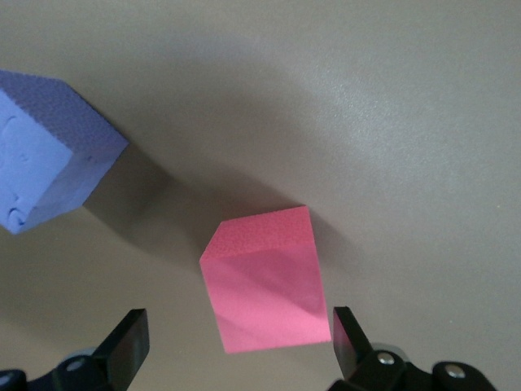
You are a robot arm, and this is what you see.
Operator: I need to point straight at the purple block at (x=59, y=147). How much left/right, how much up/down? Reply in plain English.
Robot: Getting the TCP in line with the purple block at (x=59, y=147) takes 8.8 cm to the left and 8.5 cm up.
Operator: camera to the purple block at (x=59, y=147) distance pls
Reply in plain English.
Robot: The photo places the purple block at (x=59, y=147) at a depth of 15.2 cm.
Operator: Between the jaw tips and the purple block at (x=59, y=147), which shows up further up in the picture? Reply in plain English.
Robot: In the picture, the purple block at (x=59, y=147) appears further up.
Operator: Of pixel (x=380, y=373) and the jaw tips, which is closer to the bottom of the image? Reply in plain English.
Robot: Pixel (x=380, y=373) is closer to the bottom edge than the jaw tips.
